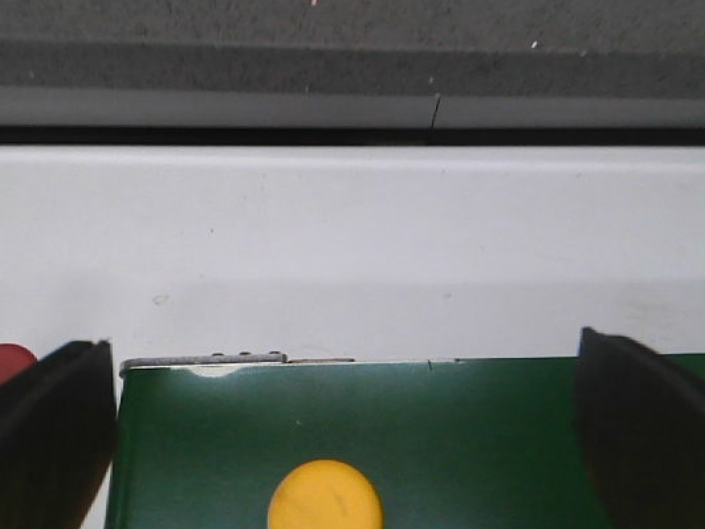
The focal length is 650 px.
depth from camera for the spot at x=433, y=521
about 0.286 metres
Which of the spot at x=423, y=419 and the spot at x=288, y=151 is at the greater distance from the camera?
the spot at x=288, y=151
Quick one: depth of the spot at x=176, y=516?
about 0.282 metres
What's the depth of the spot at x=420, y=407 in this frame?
about 0.308 metres
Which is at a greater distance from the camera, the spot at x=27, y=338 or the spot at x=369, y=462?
the spot at x=27, y=338
